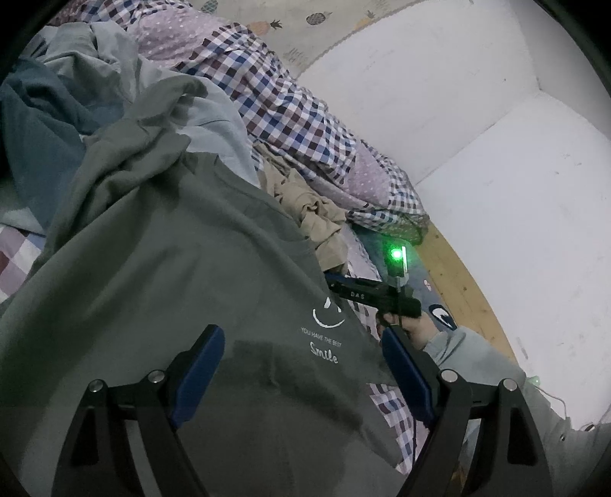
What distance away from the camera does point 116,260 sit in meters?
0.12

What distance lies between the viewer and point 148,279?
0.14m

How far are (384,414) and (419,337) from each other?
14.0 centimetres

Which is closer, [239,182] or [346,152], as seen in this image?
[239,182]

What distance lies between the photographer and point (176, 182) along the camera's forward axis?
0.714 feet

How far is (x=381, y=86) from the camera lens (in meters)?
0.92

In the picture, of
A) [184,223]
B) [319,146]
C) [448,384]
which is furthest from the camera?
[319,146]

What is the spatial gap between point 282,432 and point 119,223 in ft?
0.64

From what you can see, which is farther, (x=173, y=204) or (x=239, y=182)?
(x=239, y=182)

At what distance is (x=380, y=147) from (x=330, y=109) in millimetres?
393

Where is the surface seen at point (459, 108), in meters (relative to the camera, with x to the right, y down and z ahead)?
(1.042, -1.031, 1.013)

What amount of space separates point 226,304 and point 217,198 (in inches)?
5.10

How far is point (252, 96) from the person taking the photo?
0.52 meters

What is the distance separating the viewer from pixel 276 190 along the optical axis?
1.386 feet

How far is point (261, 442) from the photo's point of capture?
13.0cm

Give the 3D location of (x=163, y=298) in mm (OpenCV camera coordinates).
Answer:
(-95, 23, 143)

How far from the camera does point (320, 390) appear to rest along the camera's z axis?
219mm
